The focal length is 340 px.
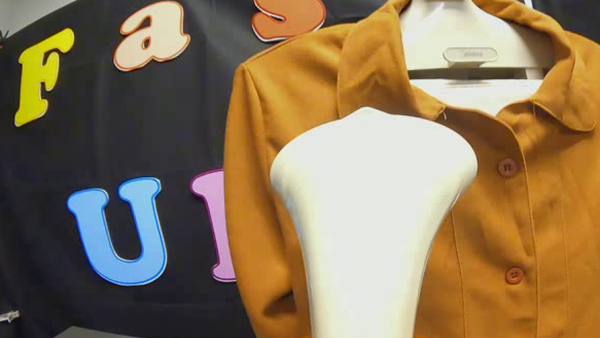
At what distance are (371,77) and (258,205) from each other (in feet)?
0.472

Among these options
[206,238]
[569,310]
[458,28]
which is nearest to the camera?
[569,310]

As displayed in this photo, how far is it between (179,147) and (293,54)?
625mm

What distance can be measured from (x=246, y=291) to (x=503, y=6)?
39.6 centimetres

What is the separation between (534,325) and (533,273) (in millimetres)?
57

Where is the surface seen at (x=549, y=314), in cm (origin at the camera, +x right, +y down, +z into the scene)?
(20.6, 14.2, 20.2)

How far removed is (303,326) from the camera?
0.246 meters

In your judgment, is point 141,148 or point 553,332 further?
point 141,148

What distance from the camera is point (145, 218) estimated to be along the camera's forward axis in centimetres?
82.6

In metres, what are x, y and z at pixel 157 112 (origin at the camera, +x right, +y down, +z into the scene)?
(-0.380, -0.172, 0.830)

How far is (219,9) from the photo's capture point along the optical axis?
2.737ft

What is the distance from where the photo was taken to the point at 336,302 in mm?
110

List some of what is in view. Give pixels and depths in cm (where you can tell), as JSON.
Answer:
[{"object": "shirt", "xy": [574, 220], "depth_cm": 20.7}, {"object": "pale hanger", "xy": [466, 39]}, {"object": "garment steamer", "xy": [366, 262], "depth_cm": 11.2}]

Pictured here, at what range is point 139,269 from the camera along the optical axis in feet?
2.703

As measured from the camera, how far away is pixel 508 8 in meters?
0.257

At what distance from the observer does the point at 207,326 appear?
816 millimetres

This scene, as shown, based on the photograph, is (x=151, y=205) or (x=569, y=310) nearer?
(x=569, y=310)

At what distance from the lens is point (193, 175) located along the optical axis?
0.826 metres
